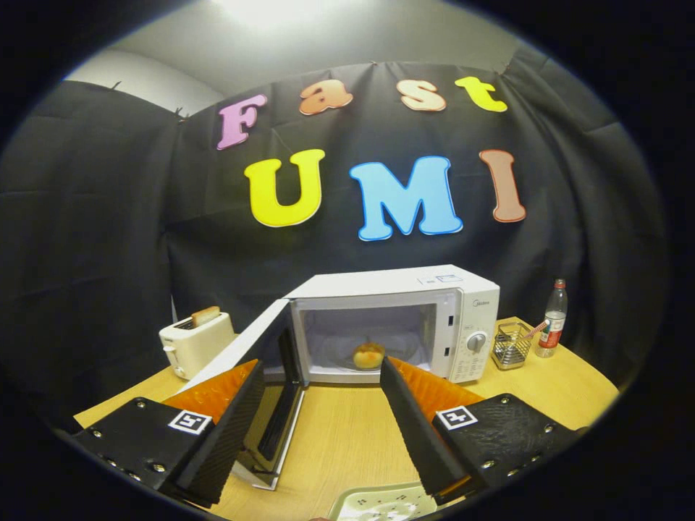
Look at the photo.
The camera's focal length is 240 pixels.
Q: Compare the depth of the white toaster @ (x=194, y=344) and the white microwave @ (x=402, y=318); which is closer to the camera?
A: white toaster
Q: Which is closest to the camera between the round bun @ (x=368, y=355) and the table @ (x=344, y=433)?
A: table
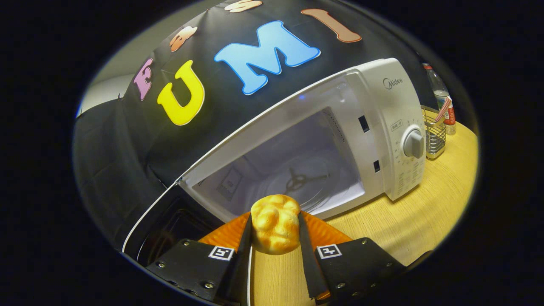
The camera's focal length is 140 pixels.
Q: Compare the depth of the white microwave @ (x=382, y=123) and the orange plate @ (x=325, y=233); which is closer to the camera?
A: orange plate
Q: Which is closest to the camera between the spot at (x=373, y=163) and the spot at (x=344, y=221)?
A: spot at (x=373, y=163)
